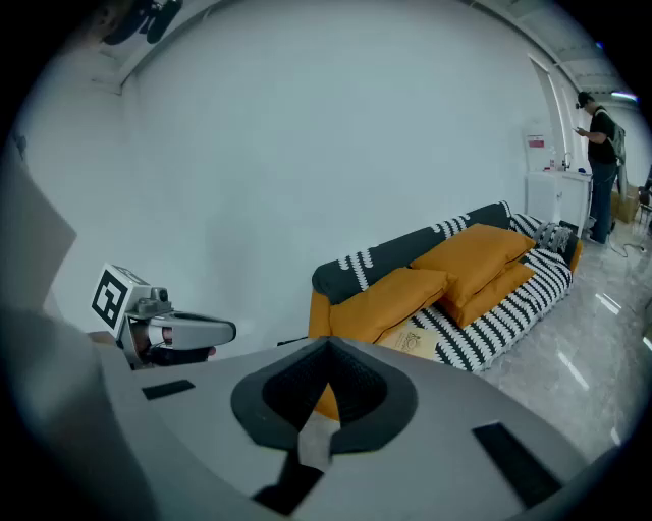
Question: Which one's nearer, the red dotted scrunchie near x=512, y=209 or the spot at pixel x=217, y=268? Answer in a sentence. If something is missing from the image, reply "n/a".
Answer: n/a

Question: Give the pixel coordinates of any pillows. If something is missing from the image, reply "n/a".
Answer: x=392, y=296

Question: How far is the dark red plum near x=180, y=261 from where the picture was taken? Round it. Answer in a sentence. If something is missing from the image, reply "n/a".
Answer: n/a

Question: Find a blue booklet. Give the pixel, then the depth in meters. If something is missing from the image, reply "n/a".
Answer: n/a

